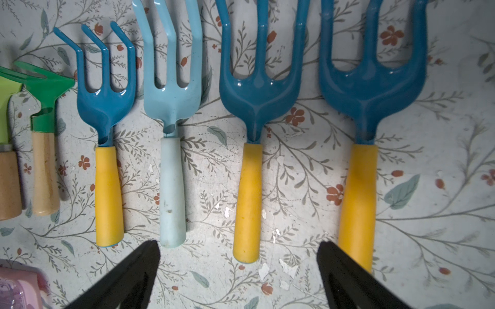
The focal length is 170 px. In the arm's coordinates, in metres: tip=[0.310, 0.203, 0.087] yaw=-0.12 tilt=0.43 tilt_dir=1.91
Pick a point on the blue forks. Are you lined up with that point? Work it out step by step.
Blue forks: at (258, 88)
Spot straight below the gripper: (255, 206)
Gap right in the image ~ 0.001 m
Gap up in the image ~ 0.098 m
Image right, in the arm's axes = (cos(yaw), sin(yaw)) = (cos(-0.12), sin(-0.12)) = (0.993, -0.120)
Image up, in the arm's axes = (-sin(yaw), cos(yaw)) = (0.120, 0.993)
Move = gap right * image right + gap up * image up = 0.001 * (0.993, -0.120) + 0.098 * (0.120, 0.993) = (0.013, 0.097) m
Goal = tip + move = (0.310, 0.203) + (0.013, 0.097) = (0.323, 0.300) m
Length of the move = sqrt(0.013**2 + 0.097**2) = 0.098 m
Lined up (within 0.02 m)? 0.098 >= 0.02, so no
